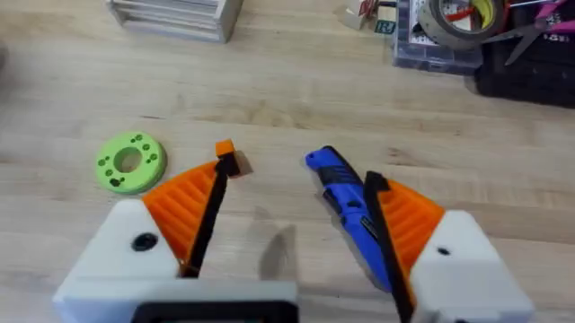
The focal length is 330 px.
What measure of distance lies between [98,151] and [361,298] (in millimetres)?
409

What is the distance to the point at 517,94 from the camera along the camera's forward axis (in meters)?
0.491

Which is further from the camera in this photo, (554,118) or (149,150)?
(554,118)

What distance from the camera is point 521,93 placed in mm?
487

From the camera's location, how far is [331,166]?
42.5 centimetres

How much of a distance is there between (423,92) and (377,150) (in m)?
0.127

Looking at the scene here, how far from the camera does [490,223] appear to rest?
0.436m

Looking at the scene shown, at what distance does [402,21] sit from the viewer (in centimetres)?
52.0

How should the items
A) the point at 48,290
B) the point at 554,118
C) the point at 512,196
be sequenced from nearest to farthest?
the point at 48,290 → the point at 512,196 → the point at 554,118

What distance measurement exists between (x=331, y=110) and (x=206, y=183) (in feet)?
1.128

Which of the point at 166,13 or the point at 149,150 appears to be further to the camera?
the point at 166,13

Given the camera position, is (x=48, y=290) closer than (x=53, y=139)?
Yes

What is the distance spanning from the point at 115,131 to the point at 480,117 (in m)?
0.543

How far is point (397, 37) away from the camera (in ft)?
1.672

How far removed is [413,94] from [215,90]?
1.008 ft

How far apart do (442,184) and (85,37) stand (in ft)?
1.991

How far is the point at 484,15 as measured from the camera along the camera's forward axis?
1.648ft

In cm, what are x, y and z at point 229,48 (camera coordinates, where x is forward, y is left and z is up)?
(53.9, 10.1, 17.7)

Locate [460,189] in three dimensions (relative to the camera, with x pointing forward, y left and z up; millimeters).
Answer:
(453, -233, -46)

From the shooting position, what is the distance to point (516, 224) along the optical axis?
435 millimetres

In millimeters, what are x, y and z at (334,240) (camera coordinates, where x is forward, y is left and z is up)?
(425, -56, -109)

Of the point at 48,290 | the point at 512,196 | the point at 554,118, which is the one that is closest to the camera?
the point at 48,290

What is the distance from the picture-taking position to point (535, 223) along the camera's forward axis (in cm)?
43.6
